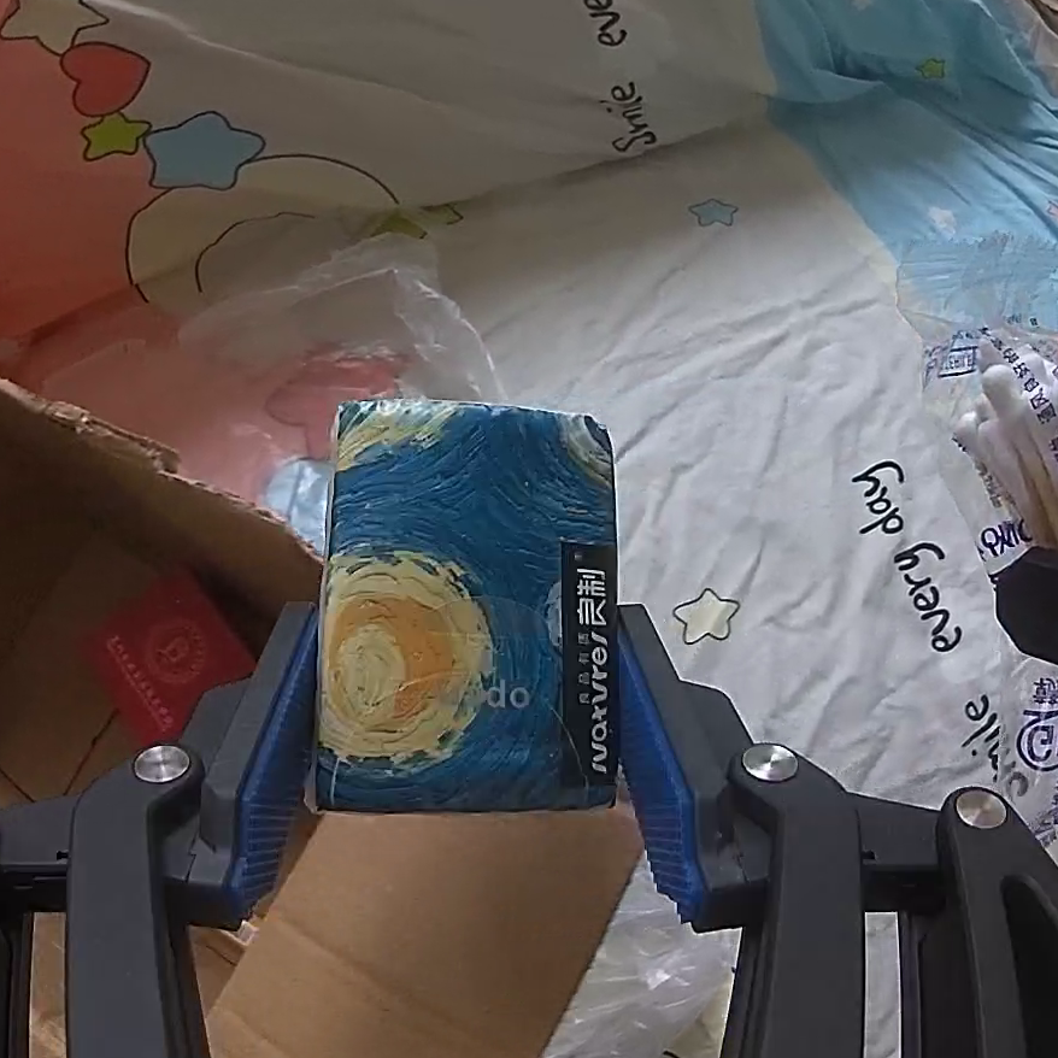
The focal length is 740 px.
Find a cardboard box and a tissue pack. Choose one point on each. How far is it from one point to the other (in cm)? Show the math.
Cardboard box: pixel (406, 979), depth ≈ 13.1 cm
Tissue pack: pixel (466, 668), depth ≈ 9.9 cm
Gap across the image ≈ 8.8 cm
Depth gap = 13.1 - 9.9 = 3.2 cm
Straight-line distance = sqrt(gap across the image^2 + depth gap^2) = sqrt(8.8^2 + 3.2^2) = 9.4 cm
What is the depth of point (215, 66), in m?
0.355
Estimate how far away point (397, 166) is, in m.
0.441
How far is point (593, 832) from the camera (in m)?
0.137
